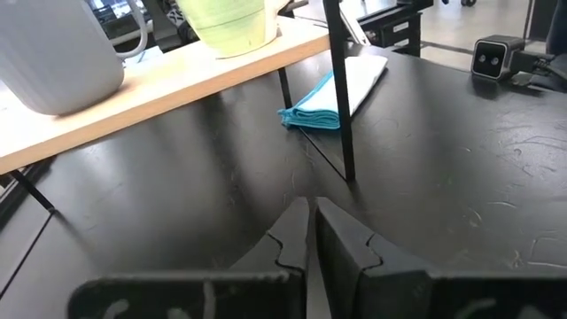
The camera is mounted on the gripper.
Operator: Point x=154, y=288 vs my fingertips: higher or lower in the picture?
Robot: In the picture, point x=154, y=288 appears lower than the fingertips.
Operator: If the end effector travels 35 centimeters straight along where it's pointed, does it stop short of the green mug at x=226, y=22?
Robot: No
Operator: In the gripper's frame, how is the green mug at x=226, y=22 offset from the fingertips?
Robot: Go 56 millimeters left, 81 millimeters up and 144 millimeters forward.
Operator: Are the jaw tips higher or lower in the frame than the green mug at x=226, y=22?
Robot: The jaw tips are lower in the frame.
